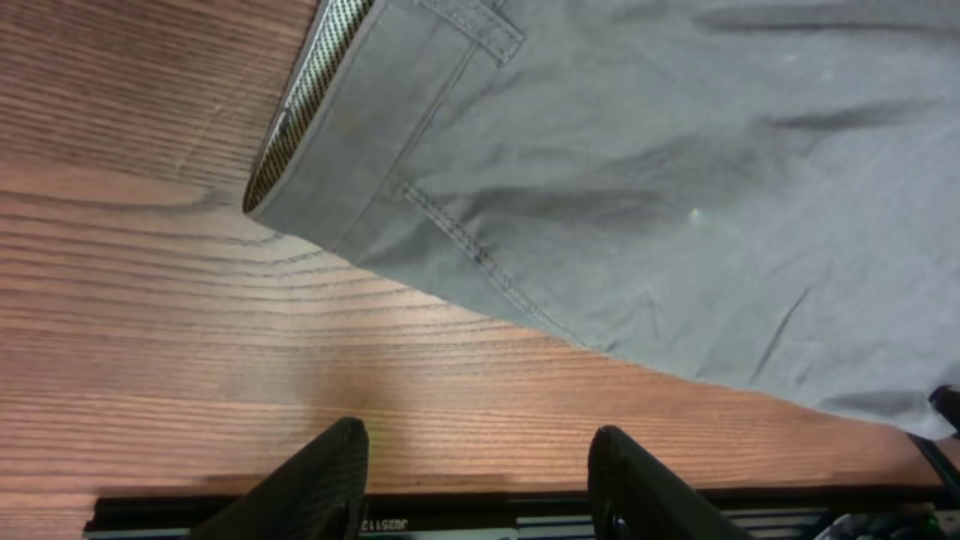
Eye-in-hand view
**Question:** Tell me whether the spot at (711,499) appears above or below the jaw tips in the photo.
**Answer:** Below

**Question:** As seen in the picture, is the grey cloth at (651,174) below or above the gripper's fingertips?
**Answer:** Above

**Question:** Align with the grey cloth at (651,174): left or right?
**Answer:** Right

